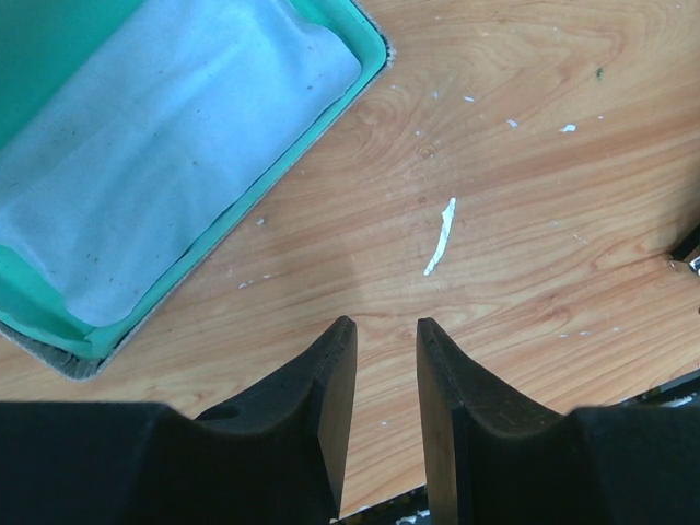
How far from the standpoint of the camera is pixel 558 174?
19.7 cm

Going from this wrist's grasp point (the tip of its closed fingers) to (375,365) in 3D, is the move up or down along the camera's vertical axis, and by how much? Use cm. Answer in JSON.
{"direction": "down", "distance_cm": 2.4}

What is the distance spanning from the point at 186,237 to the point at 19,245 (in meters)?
0.054

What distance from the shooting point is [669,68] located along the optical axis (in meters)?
0.195

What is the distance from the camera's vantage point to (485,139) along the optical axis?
190 millimetres

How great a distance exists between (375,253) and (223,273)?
0.060m

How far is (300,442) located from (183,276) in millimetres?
126

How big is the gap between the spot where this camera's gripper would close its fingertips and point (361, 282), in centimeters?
4.7

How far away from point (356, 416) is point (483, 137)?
13.0 cm

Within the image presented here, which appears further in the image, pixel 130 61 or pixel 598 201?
pixel 598 201

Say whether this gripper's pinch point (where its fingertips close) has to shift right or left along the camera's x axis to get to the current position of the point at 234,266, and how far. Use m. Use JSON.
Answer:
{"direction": "left", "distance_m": 0.055}

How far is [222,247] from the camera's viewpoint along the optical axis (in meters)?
0.184

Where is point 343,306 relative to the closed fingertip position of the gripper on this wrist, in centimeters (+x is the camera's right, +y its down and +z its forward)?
(-1.3, -0.2, 4.7)

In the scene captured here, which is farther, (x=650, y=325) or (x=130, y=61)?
(x=650, y=325)

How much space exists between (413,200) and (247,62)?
0.260 ft

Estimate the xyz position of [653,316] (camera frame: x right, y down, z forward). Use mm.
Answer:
(148, 26, 217)

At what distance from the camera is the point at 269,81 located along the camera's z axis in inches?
6.64

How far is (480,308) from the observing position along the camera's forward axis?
20.4 cm

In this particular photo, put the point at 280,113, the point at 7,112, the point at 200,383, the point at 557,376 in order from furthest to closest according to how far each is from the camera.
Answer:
the point at 557,376, the point at 200,383, the point at 280,113, the point at 7,112

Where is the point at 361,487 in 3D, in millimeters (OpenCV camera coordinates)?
(5, 102, 212)

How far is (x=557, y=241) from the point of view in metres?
0.203

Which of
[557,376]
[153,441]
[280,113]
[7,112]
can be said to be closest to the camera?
[153,441]

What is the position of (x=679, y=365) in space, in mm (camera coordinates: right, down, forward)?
(168, 53, 225)

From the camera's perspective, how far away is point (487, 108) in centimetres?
18.8

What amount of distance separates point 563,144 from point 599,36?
0.151 ft

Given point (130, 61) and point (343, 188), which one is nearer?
point (130, 61)

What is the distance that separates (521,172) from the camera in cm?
19.5
